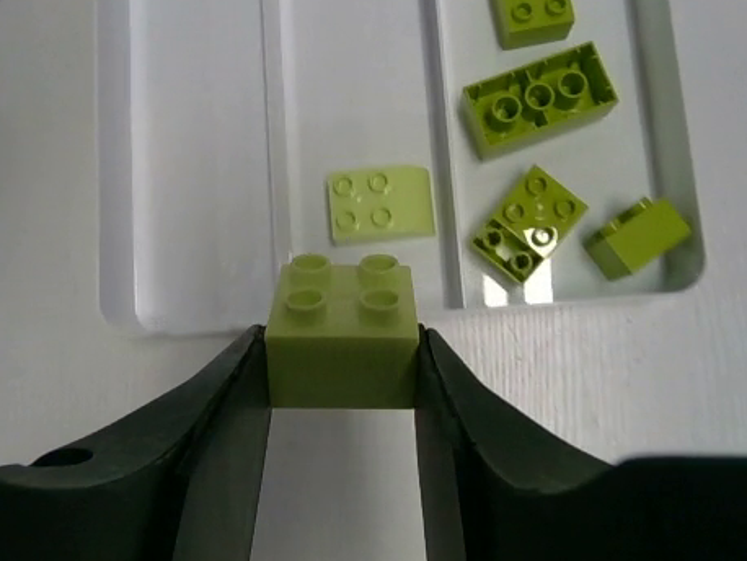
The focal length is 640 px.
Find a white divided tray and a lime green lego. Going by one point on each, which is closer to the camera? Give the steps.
White divided tray: at (194, 116), depth ≈ 32.5 cm
Lime green lego: at (343, 333), depth ≈ 13.5 cm
Compare the depths: 13.5 < 32.5
Answer: lime green lego
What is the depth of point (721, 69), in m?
0.309
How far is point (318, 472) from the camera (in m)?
0.301
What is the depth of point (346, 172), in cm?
29.4
